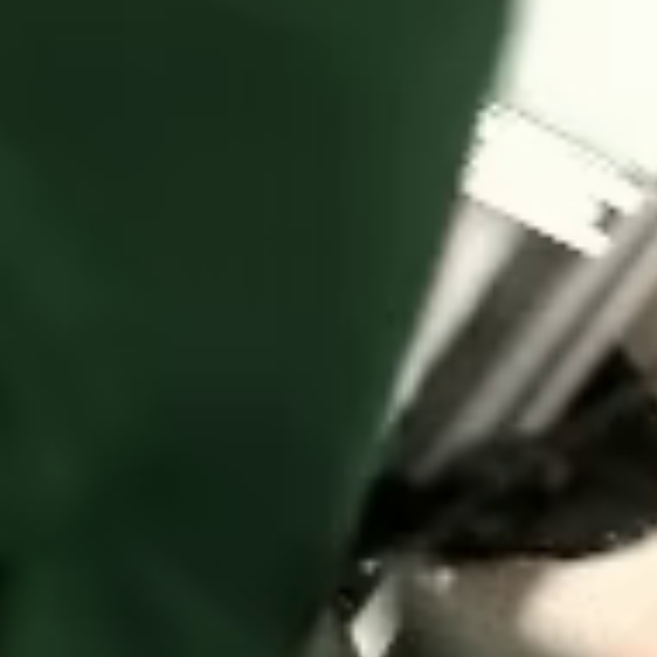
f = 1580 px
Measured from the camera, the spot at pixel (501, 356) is 0.461 m away.
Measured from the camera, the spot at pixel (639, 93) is 0.435 m away.
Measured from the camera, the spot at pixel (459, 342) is 0.455 m away.
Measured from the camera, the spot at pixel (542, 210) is 0.436 m away.
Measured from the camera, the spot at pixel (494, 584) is 0.514 m away.
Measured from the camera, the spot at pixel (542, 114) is 0.430 m away.
